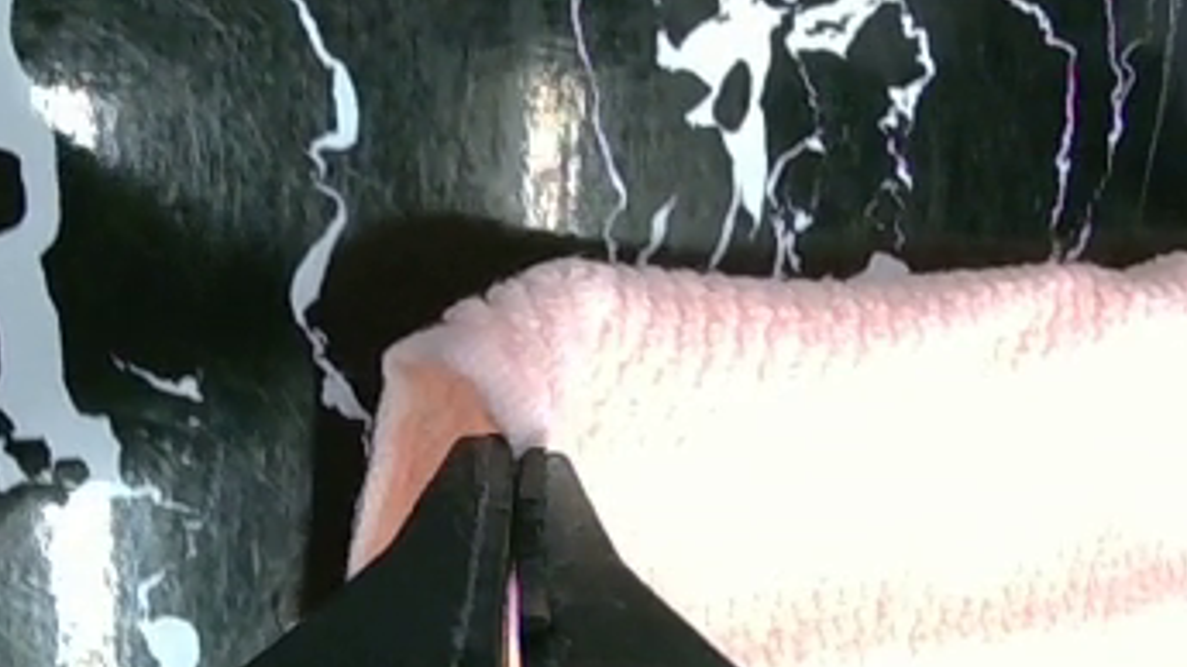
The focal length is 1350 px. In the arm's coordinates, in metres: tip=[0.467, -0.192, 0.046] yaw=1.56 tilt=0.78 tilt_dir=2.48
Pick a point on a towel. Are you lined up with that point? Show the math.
Towel: pixel (1054, 489)
Spot straight below the gripper: (426, 416)
Offset right in the image ≈ 0.118 m
Offset up in the image ≈ -0.035 m
Image right, in the arm's axes = (cos(yaw), sin(yaw)) = (cos(1.56), sin(1.56)) = (0.011, 1.000)
Image up, in the arm's axes = (-sin(yaw), cos(yaw)) = (-1.000, 0.011)
Move = offset right × image right + offset up × image up = 0.118 × (0.011, 1.000) + (-0.035) × (-1.000, 0.011) = (0.036, 0.118) m
New position = tip + move = (0.467, -0.192) + (0.036, 0.118) = (0.503, -0.074) m
Distance to move = √(0.036² + 0.118²) = 0.123 m
Lined up (within 0.02 m)? 0.123 ≥ 0.02, so no
